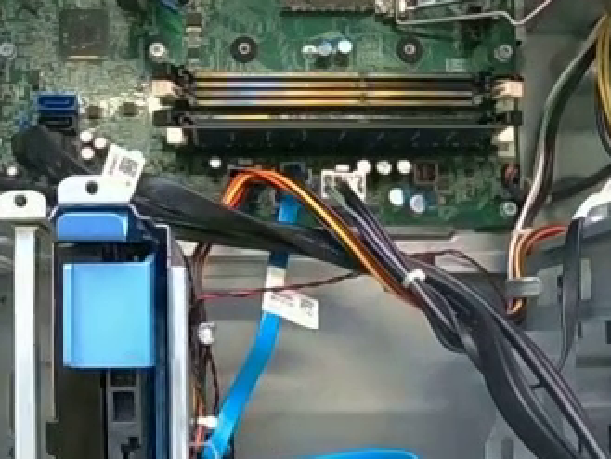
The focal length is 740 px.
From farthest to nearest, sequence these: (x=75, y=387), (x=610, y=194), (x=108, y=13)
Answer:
(x=108, y=13) > (x=610, y=194) > (x=75, y=387)

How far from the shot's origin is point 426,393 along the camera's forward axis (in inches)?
13.55

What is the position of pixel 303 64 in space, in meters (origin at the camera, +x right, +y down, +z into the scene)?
(-0.001, -0.073, 0.343)

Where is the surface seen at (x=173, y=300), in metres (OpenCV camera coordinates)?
(-0.035, 0.019, 0.193)

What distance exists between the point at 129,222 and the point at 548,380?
0.15m

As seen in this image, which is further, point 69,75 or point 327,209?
point 69,75

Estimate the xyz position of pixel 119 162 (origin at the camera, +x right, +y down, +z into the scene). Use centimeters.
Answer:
(-6.4, -2.3, 25.2)

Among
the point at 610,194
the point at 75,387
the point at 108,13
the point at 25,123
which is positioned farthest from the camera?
the point at 108,13

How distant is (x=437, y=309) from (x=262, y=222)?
0.07m

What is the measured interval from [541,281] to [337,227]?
3.56 inches

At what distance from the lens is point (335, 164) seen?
0.34 meters

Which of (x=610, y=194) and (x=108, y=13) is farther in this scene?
(x=108, y=13)

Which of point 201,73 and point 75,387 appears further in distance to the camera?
point 201,73

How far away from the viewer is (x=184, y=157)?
1.080ft

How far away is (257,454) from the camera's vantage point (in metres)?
0.33

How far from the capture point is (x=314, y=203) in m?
0.28

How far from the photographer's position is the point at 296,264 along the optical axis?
309 mm

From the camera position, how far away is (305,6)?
1.133ft

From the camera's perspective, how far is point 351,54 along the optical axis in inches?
13.62

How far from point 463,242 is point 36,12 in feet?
0.72

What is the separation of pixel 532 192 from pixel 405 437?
0.12 m

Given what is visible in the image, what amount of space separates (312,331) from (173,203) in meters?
0.11

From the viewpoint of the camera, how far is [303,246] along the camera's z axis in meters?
0.28
